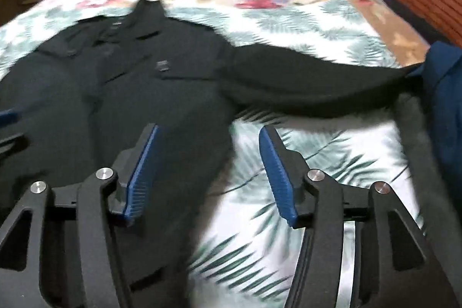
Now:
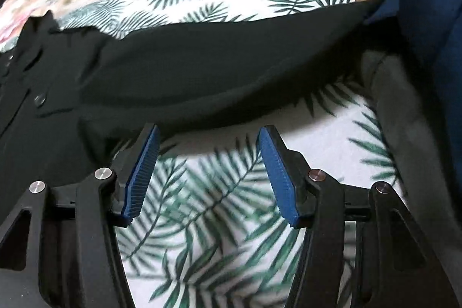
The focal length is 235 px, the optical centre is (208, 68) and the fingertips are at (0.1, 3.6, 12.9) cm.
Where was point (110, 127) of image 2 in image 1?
[249, 98]
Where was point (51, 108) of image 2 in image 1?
[179, 74]
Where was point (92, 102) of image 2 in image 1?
[230, 79]
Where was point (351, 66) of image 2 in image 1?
[391, 102]
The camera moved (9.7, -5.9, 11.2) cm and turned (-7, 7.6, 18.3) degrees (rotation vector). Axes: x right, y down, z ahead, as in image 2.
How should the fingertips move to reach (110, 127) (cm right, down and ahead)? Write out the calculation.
Match in image 1: (249, 98)
Lens distortion: too large to triangulate
Estimated depth ≈ 18.5 cm
Right of the camera ≈ -8.5 cm
Down from the camera ≈ 5.1 cm
From the fingertips = (right, down, depth) − fingertips = (-8.5, 5.1, 18.5) − (0.1, 3.6, 12.9) = (-8.6, 1.5, 5.6) cm
If I closed now, would that point be between the fingertips? no
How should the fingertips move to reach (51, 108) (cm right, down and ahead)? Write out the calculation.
Match in image 1: (179, 74)
Lens distortion: too large to triangulate
Estimated depth ≈ 23.0 cm
Right of the camera ≈ -18.6 cm
Down from the camera ≈ 4.8 cm
From the fingertips = (right, down, depth) − fingertips = (-18.6, 4.8, 23.0) − (0.1, 3.6, 12.9) = (-18.7, 1.2, 10.1) cm
If I closed now, would that point be between the fingertips? no
